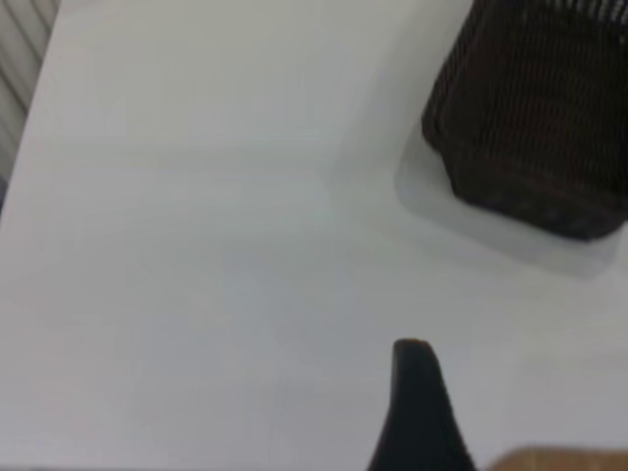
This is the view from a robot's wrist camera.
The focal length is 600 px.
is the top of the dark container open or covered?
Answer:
Open.
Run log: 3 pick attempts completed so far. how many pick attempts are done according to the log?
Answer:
3 pick attempts.
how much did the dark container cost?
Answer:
Can't tell from the photo.
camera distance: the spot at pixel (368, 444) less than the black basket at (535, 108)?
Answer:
Yes.
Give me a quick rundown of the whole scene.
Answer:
A pale, mostly bare surface fills most of the view, with a dark basket-like container at the upper right. A dark finger-like part, likely the gripper's, pokes in at the bottom, next to a tan or wooden-looking edge in the lower right corner. The image is a bit blurry, and there's a strip of something greyish and ridged at the upper left.
